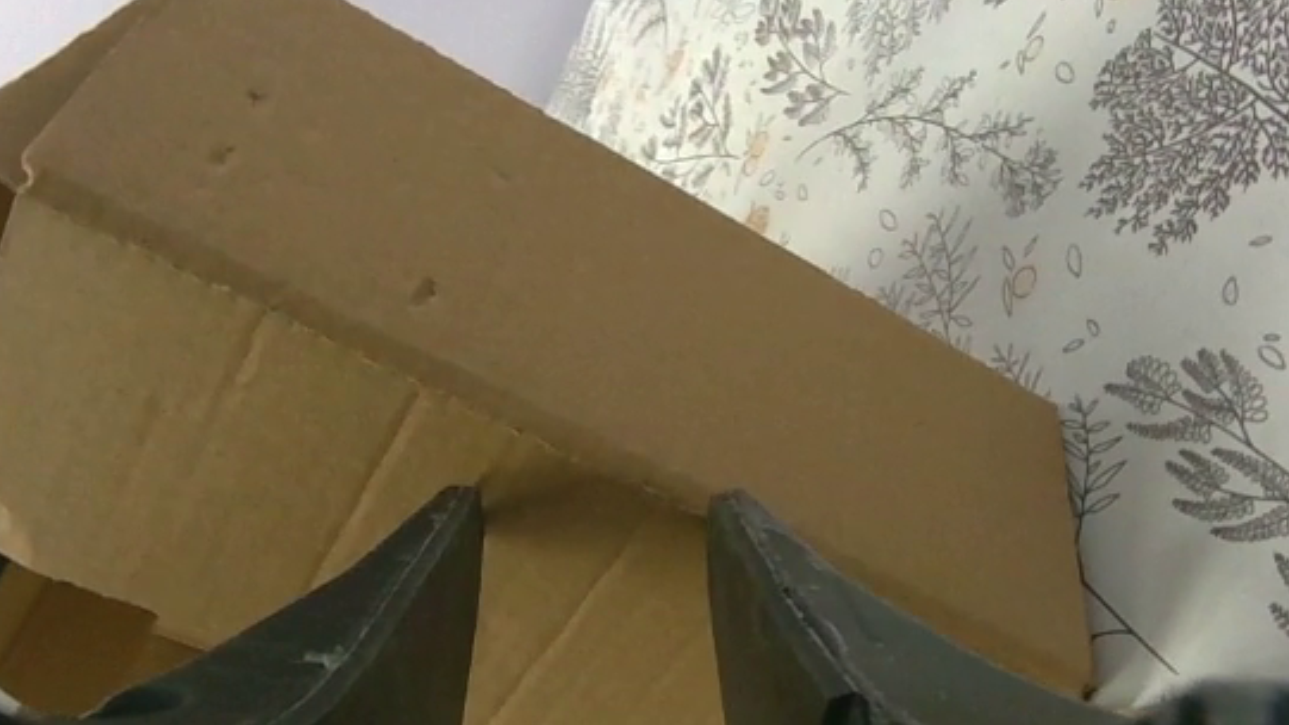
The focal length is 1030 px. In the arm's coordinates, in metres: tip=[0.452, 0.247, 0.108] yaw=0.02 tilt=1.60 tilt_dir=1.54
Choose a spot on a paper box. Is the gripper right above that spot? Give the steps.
Paper box: pixel (332, 294)
Spot straight below the gripper: (593, 505)
Offset right in the image ≈ 0.013 m (as if seen from straight overhead; perspective puts the point's pixel left of the landing spot)
Offset up in the image ≈ 0.010 m
Image right, in the arm's axes = (cos(yaw), sin(yaw)) = (cos(0.02), sin(0.02)) = (1.000, 0.020)
Image up, in the arm's axes = (-sin(yaw), cos(yaw)) = (-0.020, 1.000)
Move = offset right × image right + offset up × image up = 0.013 × (1.000, 0.020) + 0.010 × (-0.020, 1.000) = (0.013, 0.010) m
New position = tip + move = (0.452, 0.247) + (0.013, 0.010) = (0.465, 0.257) m
Distance to move = √(0.013² + 0.010²) = 0.016 m
Lined up (within 0.02 m)? 0.016 < 0.02, so yes
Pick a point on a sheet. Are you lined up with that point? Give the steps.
Sheet: pixel (1125, 63)
Spot straight below the gripper: (593, 505)
Offset right in the image ≈ 0.059 m
Offset up in the image ≈ 0.113 m
Image right, in the arm's axes = (cos(yaw), sin(yaw)) = (cos(0.02), sin(0.02)) = (1.000, 0.020)
Image up, in the arm's axes = (-sin(yaw), cos(yaw)) = (-0.020, 1.000)
Move = offset right × image right + offset up × image up = 0.059 × (1.000, 0.020) + 0.113 × (-0.020, 1.000) = (0.057, 0.114) m
New position = tip + move = (0.452, 0.247) + (0.057, 0.114) = (0.509, 0.361) m
Distance to move = √(0.057² + 0.114²) = 0.127 m
Lined up (within 0.02 m)? 0.127 ≥ 0.02, so no
